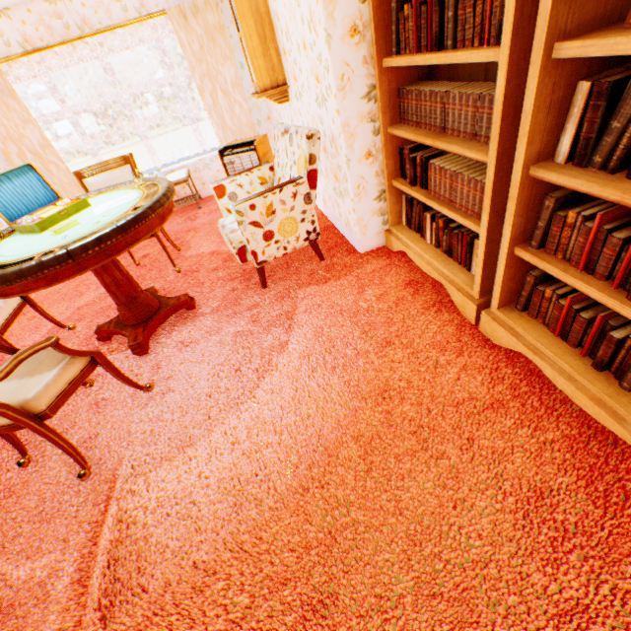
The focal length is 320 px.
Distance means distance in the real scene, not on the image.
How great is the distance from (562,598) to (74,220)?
3.39 meters

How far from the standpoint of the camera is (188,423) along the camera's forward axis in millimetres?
2152

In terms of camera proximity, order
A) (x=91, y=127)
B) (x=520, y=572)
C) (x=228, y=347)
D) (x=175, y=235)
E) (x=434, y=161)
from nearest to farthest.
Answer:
1. (x=520, y=572)
2. (x=434, y=161)
3. (x=228, y=347)
4. (x=175, y=235)
5. (x=91, y=127)

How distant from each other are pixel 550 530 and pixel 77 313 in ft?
15.1

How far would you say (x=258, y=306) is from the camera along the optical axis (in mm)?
2973

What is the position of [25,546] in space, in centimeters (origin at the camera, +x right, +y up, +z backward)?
(-164, -130, -178)

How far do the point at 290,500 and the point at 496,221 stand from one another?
1861mm

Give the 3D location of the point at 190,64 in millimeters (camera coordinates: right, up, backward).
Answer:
(-1904, 3831, -4816)

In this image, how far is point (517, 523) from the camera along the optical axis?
1.34m

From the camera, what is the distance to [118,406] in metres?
2.43

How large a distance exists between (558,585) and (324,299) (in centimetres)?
216

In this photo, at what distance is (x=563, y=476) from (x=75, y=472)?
278 centimetres

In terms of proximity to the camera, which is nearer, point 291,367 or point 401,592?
point 401,592

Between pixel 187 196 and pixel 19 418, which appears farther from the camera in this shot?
pixel 187 196

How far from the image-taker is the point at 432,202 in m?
2.26

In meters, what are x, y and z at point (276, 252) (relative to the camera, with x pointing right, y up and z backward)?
(-0.36, 0.58, -2.90)

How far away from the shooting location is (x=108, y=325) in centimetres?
302

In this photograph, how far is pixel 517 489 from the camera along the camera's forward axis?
144 cm

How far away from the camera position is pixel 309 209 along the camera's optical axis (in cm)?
280

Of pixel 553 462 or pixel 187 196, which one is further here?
pixel 187 196

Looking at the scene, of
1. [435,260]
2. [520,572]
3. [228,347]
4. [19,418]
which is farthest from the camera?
[228,347]

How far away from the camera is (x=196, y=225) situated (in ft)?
16.5

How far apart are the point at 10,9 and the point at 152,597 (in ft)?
22.0
